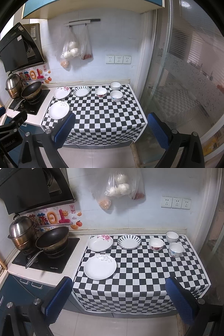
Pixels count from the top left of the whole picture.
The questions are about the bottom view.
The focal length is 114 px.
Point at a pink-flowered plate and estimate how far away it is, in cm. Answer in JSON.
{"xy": [100, 242], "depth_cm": 92.3}
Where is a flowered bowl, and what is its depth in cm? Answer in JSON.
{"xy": [176, 249], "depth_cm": 78.3}
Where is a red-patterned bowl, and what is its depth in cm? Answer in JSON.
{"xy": [156, 244], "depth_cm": 84.6}
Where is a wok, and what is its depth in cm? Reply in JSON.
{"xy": [52, 239], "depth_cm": 83.3}
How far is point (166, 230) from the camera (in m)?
0.946
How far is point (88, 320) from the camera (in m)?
1.091
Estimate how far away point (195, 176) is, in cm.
62.4
